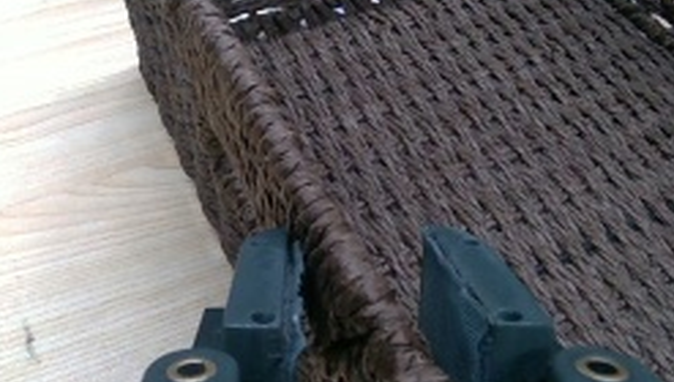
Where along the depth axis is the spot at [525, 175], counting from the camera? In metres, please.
0.249 m

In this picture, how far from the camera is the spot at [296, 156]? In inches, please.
4.1 in

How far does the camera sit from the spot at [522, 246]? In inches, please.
8.9 in

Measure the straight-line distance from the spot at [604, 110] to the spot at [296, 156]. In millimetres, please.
218 mm

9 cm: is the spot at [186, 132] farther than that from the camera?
yes

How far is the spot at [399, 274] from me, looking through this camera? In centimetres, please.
21.4 cm

